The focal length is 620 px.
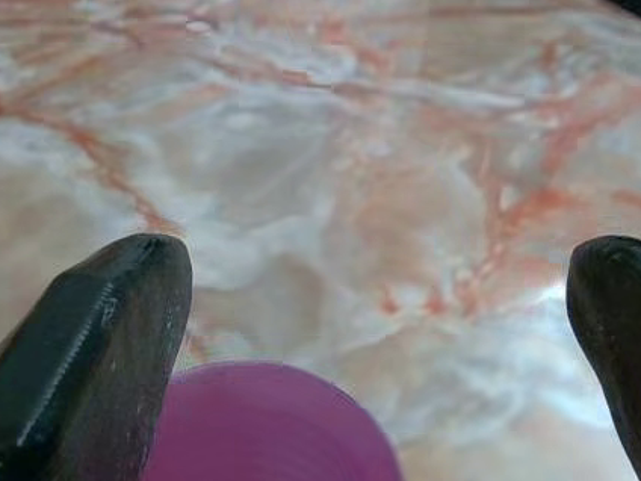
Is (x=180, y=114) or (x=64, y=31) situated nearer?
(x=180, y=114)

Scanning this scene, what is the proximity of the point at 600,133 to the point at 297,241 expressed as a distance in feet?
0.89

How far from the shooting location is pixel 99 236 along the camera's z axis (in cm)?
33.7

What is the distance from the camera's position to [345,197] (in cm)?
37.7

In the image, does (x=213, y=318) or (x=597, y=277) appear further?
(x=213, y=318)

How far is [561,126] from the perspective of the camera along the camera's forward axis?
1.528 ft

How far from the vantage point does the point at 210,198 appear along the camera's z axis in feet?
1.21

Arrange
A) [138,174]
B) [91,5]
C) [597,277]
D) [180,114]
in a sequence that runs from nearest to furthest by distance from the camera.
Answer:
[597,277] < [138,174] < [180,114] < [91,5]

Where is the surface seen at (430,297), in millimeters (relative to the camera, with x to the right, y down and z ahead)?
(56, 29, 310)

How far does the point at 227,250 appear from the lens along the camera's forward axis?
332 mm

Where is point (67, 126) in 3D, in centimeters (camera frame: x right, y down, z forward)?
(-17.9, -8.1, 43.5)

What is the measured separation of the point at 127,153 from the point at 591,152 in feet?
1.07

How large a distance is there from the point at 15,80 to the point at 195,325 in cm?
32.4

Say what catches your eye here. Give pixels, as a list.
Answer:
- purple cup (257, 472)

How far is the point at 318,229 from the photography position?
0.35 m

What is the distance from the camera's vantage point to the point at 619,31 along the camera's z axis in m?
0.66

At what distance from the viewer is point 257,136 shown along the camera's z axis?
1.422 ft

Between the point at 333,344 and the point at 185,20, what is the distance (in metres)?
0.46
